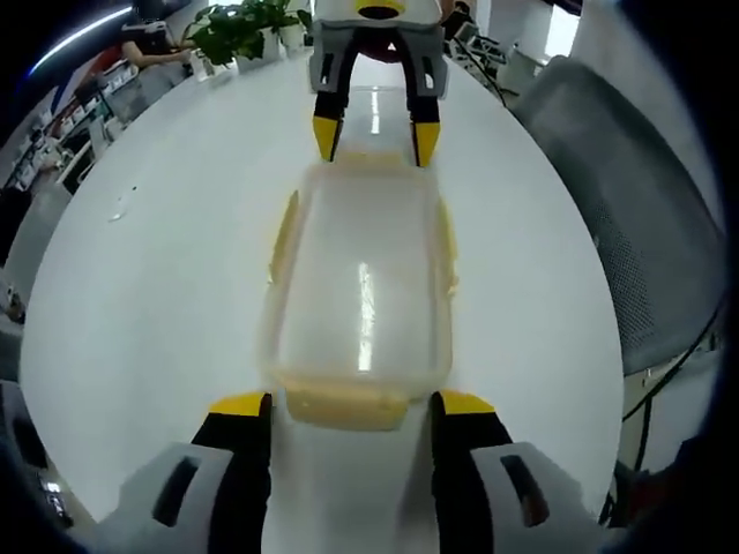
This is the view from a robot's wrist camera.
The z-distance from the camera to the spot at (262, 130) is 25 cm.
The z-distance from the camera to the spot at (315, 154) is 21 cm.
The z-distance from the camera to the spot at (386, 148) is 21 cm.
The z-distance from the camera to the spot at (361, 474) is 10 cm.
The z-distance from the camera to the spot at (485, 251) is 16 cm.
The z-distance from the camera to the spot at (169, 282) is 16 cm.
